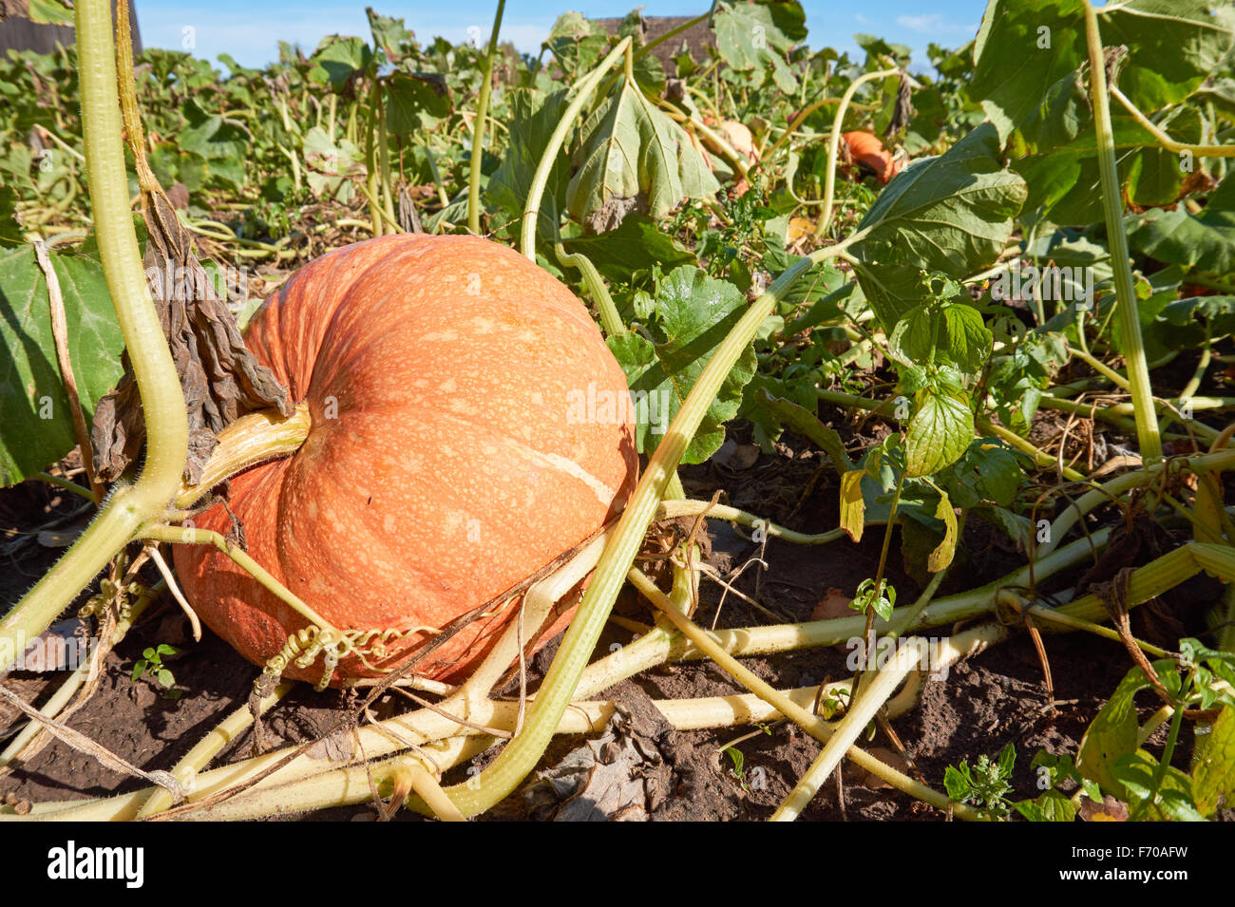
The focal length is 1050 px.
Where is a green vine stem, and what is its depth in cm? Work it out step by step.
Pixel: (620, 555)
Opposite edges: (472, 813), (855, 234)
Apparent size = sqrt((855 - 472)^2 + (813 - 234)^2) = 694 px
Physical size ≈ 41.5 cm
Depth = focal length * physical size / apparent size = 1050 * 41.5 / 694 = 62.8 cm
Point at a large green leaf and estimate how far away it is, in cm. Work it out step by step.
Pixel: (937, 222)
Opposite edges: (867, 296), (998, 141)
Apparent size = sqrt((998 - 867)^2 + (296 - 141)^2) = 203 px
Physical size ≈ 15.9 cm
Depth = focal length * physical size / apparent size = 1050 * 15.9 / 203 = 82.2 cm
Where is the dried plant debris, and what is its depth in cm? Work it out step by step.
Pixel: (193, 354)
Opposite edges: (165, 197), (185, 478)
Apparent size = sqrt((185 - 165)^2 + (478 - 197)^2) = 282 px
Physical size ≈ 17.1 cm
Depth = focal length * physical size / apparent size = 1050 * 17.1 / 282 = 63.7 cm
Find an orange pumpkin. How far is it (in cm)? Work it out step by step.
Pixel: (420, 449)
Opposite edges: (257, 660), (550, 275)
Apparent size = sqrt((550 - 257)^2 + (660 - 275)^2) = 484 px
Physical size ≈ 30.9 cm
Depth = focal length * physical size / apparent size = 1050 * 30.9 / 484 = 67.0 cm
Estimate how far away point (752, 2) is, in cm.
111.7
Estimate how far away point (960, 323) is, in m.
0.683
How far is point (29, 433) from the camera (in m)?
0.691
